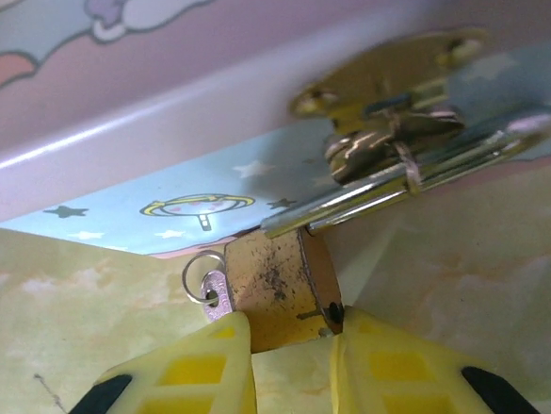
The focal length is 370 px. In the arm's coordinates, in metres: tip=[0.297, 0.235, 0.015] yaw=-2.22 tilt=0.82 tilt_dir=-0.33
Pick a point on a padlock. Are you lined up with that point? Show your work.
Padlock: pixel (282, 287)
Spot straight below the gripper: (295, 332)
Gap right in the image ~ 0.000 m
Gap up in the image ~ 0.010 m
Image right, in the arm's axes = (cos(yaw), sin(yaw)) = (cos(-2.22), sin(-2.22)) = (-0.605, -0.797)
Image up, in the arm's axes = (-sin(yaw), cos(yaw)) = (0.797, -0.605)
Move = gap right * image right + gap up * image up = 0.000 * (-0.605, -0.797) + 0.010 * (0.797, -0.605) = (0.008, -0.006) m
Target = tip + move = (0.297, 0.235) + (0.008, -0.006) = (0.305, 0.229) m
Distance to move = sqrt(0.008**2 + (-0.006)**2) = 0.010 m
Lined up (within 0.02 m)? 0.010 < 0.02, so yes
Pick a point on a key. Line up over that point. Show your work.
Key: pixel (209, 291)
Spot straight below the gripper: (295, 332)
Gap right in the image ~ -0.029 m
Gap up in the image ~ 0.010 m
Image right, in the arm's axes = (cos(yaw), sin(yaw)) = (cos(-2.22), sin(-2.22)) = (-0.605, -0.797)
Image up, in the arm's axes = (-sin(yaw), cos(yaw)) = (0.797, -0.605)
Move = gap right * image right + gap up * image up = -0.029 * (-0.605, -0.797) + 0.010 * (0.797, -0.605) = (0.026, 0.017) m
Target = tip + move = (0.297, 0.235) + (0.026, 0.017) = (0.323, 0.252) m
Distance to move = sqrt(0.026**2 + 0.017**2) = 0.031 m
Lined up before the move (within 0.02 m)? 0.031 >= 0.02, so no
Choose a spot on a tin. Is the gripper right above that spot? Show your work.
Tin: pixel (108, 210)
Spot straight below the gripper: (295, 332)
Gap right in the image ~ -0.024 m
Gap up in the image ~ 0.023 m
Image right, in the arm's axes = (cos(yaw), sin(yaw)) = (cos(-2.22), sin(-2.22)) = (-0.605, -0.797)
Image up, in the arm's axes = (-sin(yaw), cos(yaw)) = (0.797, -0.605)
Move = gap right * image right + gap up * image up = -0.024 * (-0.605, -0.797) + 0.023 * (0.797, -0.605) = (0.033, 0.005) m
Target = tip + move = (0.297, 0.235) + (0.033, 0.005) = (0.330, 0.240) m
Distance to move = sqrt(0.033**2 + 0.005**2) = 0.033 m
Lined up (within 0.02 m)? 0.033 >= 0.02, so no
